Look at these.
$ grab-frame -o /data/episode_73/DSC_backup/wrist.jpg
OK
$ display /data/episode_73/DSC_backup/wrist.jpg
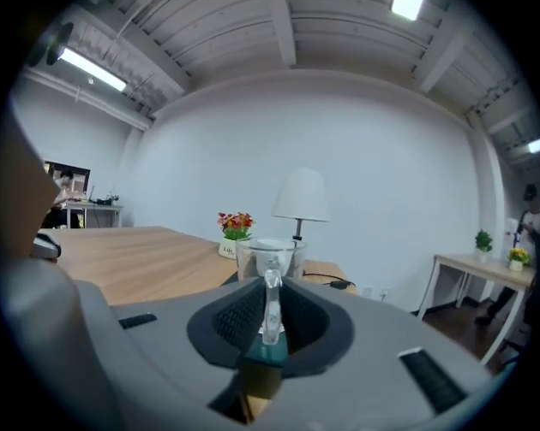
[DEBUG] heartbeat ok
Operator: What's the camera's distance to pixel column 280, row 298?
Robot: About 3.9 inches.
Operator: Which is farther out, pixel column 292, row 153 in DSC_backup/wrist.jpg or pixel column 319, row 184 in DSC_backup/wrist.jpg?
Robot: Pixel column 292, row 153 in DSC_backup/wrist.jpg sits farther back.
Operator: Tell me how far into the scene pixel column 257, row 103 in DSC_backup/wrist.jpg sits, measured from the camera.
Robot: Roughly 42.6 inches from the viewpoint.
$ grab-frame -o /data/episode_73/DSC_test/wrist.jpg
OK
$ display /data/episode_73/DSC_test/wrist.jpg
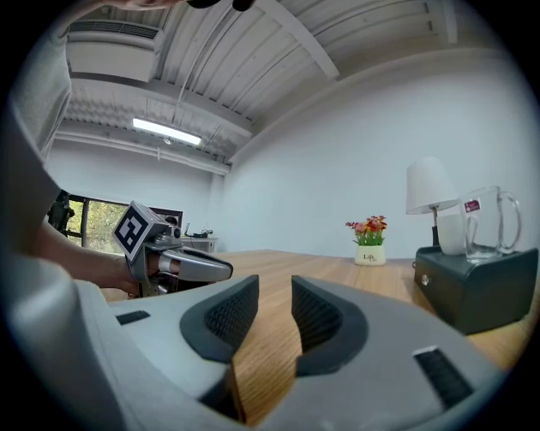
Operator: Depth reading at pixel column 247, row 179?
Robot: Looks like 83.3 inches.
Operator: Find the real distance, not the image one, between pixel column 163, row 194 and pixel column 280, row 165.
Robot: I'd say 98.0 inches.
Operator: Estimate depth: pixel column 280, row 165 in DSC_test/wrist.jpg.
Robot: It's roughly 62.8 inches from the lens.
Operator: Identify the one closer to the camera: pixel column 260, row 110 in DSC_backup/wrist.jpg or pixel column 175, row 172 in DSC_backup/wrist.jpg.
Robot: Pixel column 260, row 110 in DSC_backup/wrist.jpg is closer to the camera.
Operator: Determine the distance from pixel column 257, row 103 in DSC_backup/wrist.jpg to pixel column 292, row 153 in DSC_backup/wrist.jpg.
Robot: 28.3 inches or so.
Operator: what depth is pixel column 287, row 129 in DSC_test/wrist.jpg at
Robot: The camera is 62.0 inches from pixel column 287, row 129 in DSC_test/wrist.jpg.
